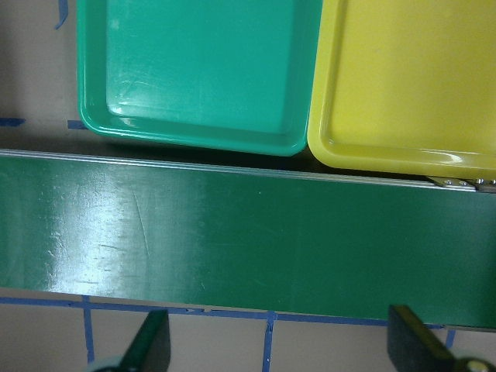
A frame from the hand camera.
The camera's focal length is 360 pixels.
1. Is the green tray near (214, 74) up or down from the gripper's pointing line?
Go up.
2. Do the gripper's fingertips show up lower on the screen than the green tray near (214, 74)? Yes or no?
Yes.
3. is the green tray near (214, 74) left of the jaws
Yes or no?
Yes
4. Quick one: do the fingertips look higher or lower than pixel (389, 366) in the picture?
In the picture, the fingertips appear higher than pixel (389, 366).
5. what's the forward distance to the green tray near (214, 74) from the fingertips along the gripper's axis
Something like 0.250 m.
